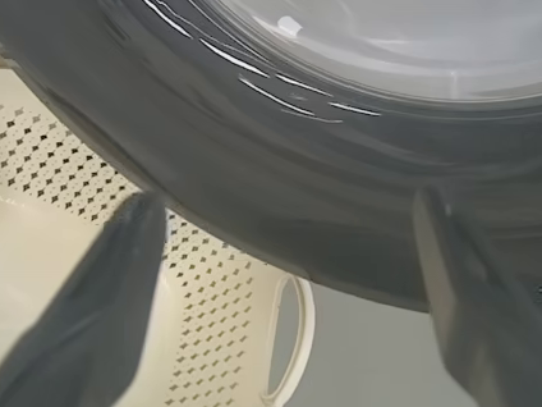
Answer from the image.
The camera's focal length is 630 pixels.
| larger camera distance point (418,350) or point (261,292) | Point (418,350). |
| depth reading for point (15,205) | 526 mm. |
| the cream basket at (1,161) depth from viewpoint | 493 mm. |
| point (58,241) distance to camera | 543 mm. |
| point (15,205) → the cream basket at (1,161) length | 47 mm. |
